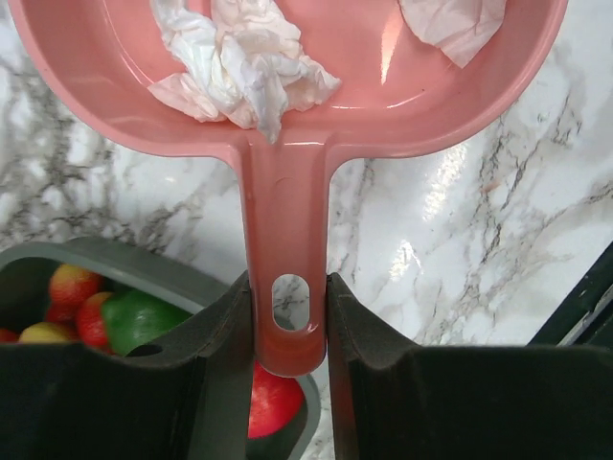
If you pan a magnifier upward starting at the photo's bottom edge, which of the pink dustpan or the thin pink handle does it pass over first?

the thin pink handle

Trimming the image from the bottom edge upward, which of the thin pink handle or the pink dustpan stays visible longer?

the pink dustpan

An arrow drawn on the photo from the thin pink handle to the pink dustpan points which way horizontally, left or right?

right

If you were aiming the camera, would you swing it right or left to put the pink dustpan dead centre?

right

